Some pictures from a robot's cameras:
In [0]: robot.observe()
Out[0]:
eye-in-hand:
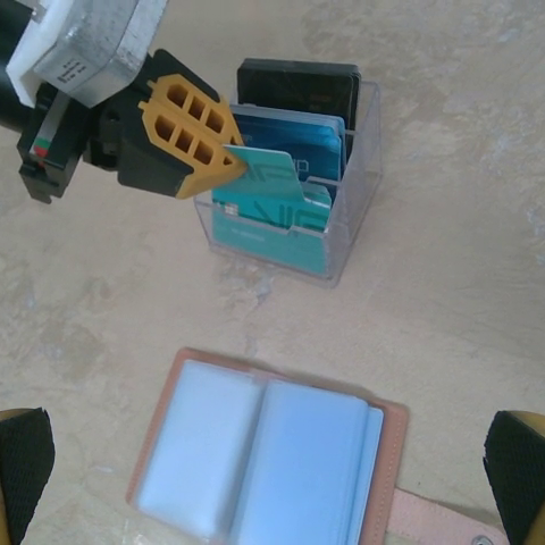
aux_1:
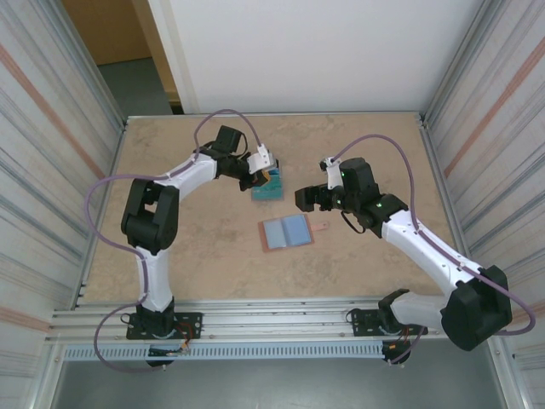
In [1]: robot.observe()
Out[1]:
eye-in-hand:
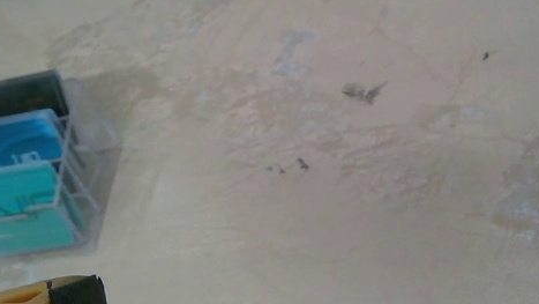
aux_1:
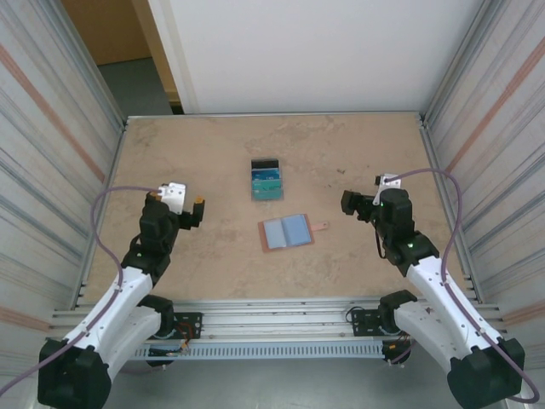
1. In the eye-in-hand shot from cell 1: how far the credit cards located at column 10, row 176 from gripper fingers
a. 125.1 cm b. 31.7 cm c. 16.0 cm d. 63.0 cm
b. 31.7 cm
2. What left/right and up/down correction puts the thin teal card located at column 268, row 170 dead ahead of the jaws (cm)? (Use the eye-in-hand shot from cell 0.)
0.0 cm to the right / 1.0 cm up
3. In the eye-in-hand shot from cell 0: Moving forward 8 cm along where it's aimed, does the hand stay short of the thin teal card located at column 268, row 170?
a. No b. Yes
b. Yes
